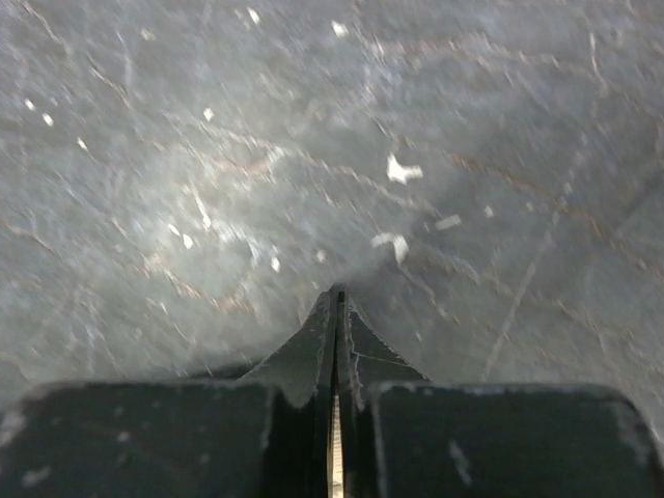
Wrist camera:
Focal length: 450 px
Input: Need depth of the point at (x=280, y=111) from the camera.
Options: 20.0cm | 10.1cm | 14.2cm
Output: 14.2cm
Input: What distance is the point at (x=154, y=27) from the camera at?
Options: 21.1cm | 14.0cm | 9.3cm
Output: 14.0cm
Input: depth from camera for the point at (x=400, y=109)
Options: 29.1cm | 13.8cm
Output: 13.8cm
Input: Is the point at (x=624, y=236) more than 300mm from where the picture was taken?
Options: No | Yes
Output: No
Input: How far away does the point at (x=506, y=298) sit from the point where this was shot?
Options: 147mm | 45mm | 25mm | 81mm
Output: 147mm
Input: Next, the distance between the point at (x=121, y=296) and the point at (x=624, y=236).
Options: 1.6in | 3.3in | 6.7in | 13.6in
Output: 6.7in
